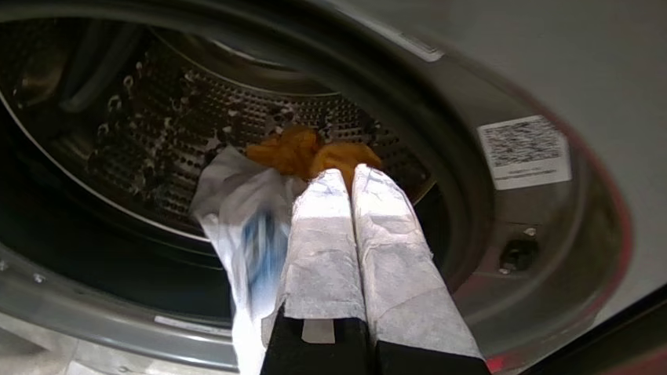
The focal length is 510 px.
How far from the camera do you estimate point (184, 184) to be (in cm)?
58.1

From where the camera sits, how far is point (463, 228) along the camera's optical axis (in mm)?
342

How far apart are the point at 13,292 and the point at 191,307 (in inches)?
7.44

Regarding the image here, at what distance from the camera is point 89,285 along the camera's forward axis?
1.689 feet

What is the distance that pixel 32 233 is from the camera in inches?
18.77

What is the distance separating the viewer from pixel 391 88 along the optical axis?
26.1 centimetres

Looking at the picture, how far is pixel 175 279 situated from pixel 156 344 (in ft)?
0.324

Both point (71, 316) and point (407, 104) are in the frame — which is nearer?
point (407, 104)

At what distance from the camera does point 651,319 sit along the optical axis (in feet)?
1.380

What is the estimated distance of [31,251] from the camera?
47.8cm

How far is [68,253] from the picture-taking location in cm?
50.6

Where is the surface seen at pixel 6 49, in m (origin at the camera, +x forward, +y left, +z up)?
(0.411, 0.274, 0.116)

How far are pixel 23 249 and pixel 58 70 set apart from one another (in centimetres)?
17.6

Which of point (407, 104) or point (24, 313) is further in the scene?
point (24, 313)

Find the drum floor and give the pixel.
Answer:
[169,145]

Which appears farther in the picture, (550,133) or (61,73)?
(61,73)

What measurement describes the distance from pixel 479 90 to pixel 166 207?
0.423 meters

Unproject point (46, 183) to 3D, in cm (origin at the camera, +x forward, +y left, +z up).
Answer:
(49.9, 29.2, 0.4)
